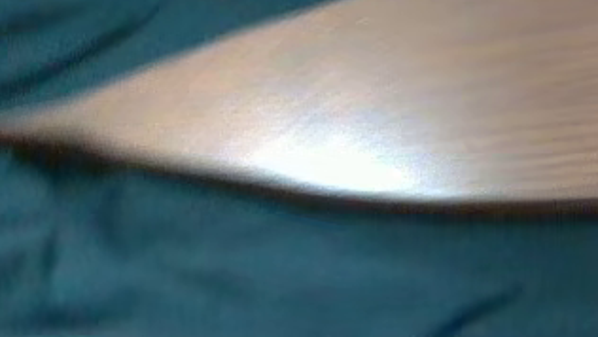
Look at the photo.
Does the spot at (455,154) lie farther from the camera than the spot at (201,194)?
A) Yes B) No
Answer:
B)
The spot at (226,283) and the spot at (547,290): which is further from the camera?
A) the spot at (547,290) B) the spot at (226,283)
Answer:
B)
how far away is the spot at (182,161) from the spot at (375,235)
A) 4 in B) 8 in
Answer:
A)
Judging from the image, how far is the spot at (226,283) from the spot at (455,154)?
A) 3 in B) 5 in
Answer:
B)
